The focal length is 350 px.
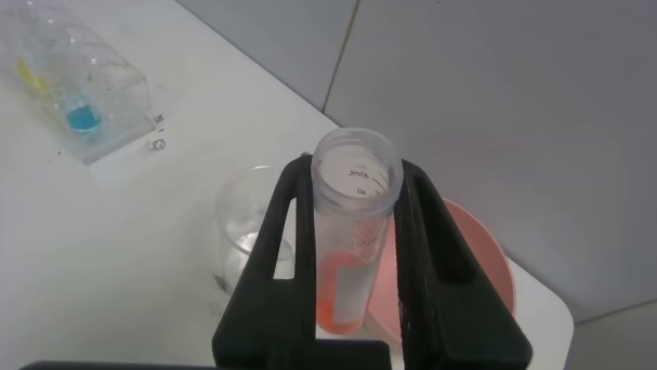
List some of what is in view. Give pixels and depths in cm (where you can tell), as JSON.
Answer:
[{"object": "tube", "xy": [351, 241], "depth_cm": 11.7}, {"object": "beaker", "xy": [250, 230]}]

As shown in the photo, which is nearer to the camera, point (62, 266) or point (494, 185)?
point (62, 266)

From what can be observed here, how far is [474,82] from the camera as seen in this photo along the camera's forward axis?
1.072 ft

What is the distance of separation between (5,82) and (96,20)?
16.0 centimetres

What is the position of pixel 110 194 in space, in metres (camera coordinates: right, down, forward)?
(-0.212, 0.009, 0.337)

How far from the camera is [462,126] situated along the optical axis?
0.359 m

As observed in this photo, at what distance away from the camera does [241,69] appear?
48.8 cm

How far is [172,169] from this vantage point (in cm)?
37.0

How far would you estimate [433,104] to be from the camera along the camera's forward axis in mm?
366

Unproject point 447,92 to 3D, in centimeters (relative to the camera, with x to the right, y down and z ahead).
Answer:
(11.7, -9.1, 34.8)

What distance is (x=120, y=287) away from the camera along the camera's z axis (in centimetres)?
29.2

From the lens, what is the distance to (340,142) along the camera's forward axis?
0.121 metres

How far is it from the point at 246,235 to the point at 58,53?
27.8 cm

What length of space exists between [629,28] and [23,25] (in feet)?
1.953

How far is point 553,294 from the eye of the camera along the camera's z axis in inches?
15.96

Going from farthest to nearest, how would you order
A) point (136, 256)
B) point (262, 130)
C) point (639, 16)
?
point (262, 130), point (136, 256), point (639, 16)

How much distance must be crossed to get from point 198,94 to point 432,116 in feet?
0.937

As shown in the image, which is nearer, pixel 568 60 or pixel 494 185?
pixel 568 60
